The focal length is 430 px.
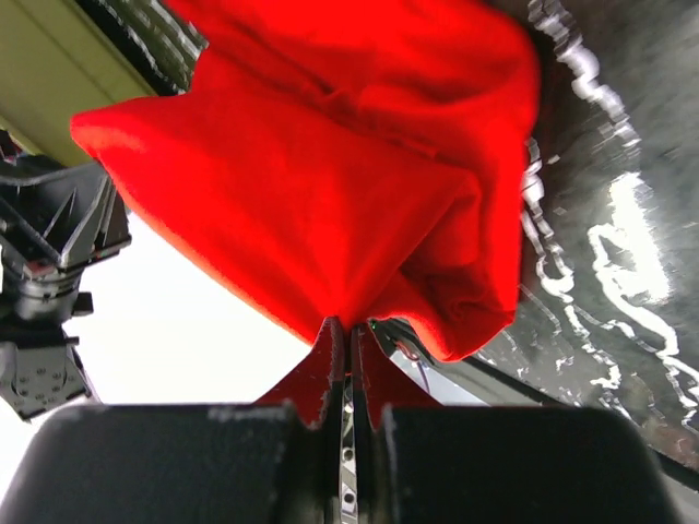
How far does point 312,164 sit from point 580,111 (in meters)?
0.104

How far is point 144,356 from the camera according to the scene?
33.64 inches

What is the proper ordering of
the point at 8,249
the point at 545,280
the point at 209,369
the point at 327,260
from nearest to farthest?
the point at 327,260 → the point at 545,280 → the point at 8,249 → the point at 209,369

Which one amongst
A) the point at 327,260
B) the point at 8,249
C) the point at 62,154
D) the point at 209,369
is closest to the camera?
the point at 327,260

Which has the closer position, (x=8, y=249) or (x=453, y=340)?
(x=453, y=340)

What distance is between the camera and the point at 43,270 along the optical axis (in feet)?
1.016

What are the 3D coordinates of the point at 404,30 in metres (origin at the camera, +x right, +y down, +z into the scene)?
(0.019, -0.089, 0.159)

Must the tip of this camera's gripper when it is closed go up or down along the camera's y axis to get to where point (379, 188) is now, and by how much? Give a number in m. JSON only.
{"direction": "up", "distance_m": 0.051}

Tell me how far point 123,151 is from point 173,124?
0.029 meters

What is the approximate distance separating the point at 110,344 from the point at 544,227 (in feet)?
2.784

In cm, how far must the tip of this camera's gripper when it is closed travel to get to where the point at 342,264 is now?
2.2

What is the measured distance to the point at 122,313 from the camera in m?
0.814

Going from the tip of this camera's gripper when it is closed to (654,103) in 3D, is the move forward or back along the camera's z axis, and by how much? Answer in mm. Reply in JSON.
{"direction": "back", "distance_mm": 30}

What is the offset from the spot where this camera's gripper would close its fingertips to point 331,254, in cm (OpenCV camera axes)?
(-0.7, -2.4, 1.4)

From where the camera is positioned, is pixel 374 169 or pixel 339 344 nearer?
pixel 339 344

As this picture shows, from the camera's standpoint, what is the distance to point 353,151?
18.7cm

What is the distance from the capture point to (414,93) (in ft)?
0.578

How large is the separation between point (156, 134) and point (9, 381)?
309mm

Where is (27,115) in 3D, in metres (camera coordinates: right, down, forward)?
(-0.361, -0.168, 0.468)

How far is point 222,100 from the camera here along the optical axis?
0.719 feet

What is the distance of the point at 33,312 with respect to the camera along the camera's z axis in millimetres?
372

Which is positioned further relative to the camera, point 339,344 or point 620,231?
point 620,231

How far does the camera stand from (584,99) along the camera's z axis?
0.439 ft

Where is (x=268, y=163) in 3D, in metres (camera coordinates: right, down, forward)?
(-0.039, -0.047, 0.192)

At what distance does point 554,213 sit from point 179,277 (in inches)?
31.26

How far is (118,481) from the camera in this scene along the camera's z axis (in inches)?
1.17

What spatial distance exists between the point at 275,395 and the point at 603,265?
0.170m
